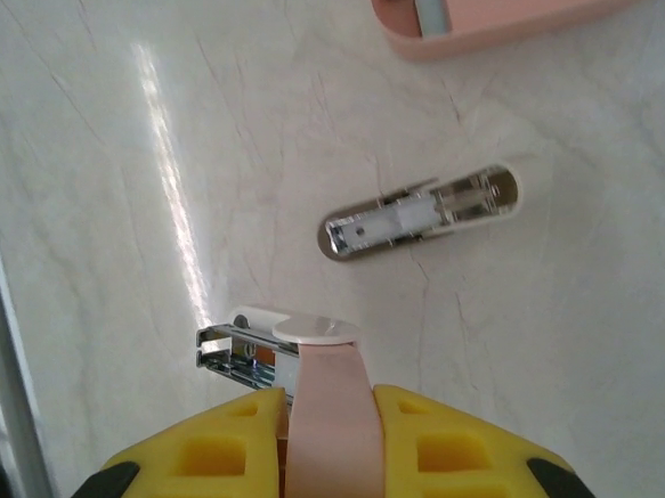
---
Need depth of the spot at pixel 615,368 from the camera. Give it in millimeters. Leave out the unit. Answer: 223
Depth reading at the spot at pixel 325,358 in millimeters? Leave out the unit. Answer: 108
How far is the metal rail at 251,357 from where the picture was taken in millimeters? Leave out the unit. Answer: 137
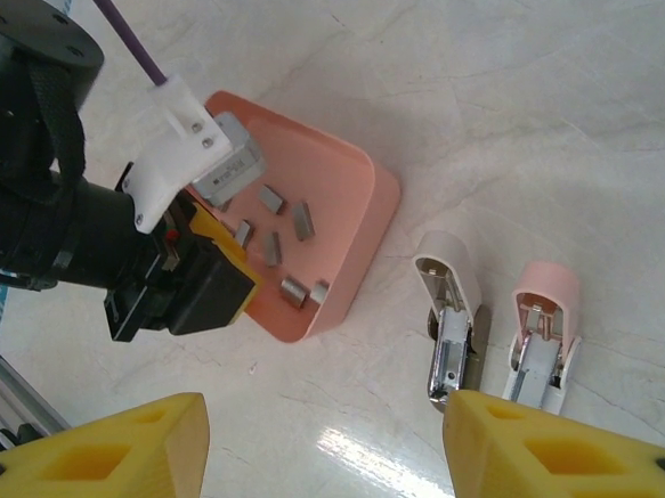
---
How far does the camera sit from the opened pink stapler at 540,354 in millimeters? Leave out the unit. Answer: 221
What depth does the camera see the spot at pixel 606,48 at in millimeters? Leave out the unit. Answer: 239
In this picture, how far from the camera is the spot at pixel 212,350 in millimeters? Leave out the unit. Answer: 382
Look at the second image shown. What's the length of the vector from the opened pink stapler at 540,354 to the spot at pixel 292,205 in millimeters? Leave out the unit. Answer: 201
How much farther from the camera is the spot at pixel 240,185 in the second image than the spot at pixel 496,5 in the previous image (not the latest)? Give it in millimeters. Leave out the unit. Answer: 41
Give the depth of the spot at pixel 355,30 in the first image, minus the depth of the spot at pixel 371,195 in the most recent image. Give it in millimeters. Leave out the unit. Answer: -42
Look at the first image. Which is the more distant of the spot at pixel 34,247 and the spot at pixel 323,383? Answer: spot at pixel 34,247
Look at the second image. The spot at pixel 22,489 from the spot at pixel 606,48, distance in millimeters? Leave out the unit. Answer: 294
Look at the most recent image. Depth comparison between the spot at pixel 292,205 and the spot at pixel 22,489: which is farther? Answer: spot at pixel 292,205
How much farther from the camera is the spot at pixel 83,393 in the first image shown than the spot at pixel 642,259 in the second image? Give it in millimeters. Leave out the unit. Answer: 45
